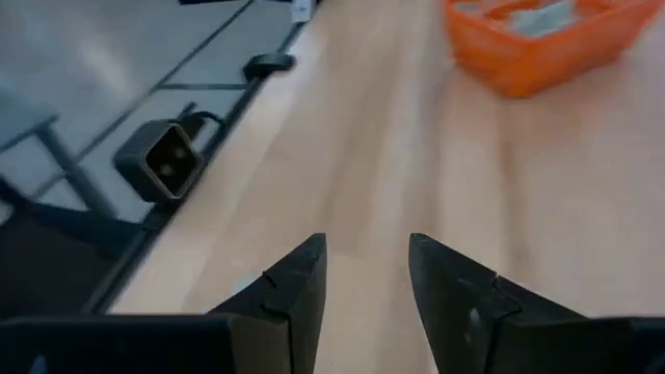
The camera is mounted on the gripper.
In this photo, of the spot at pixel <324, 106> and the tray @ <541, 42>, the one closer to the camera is the tray @ <541, 42>.
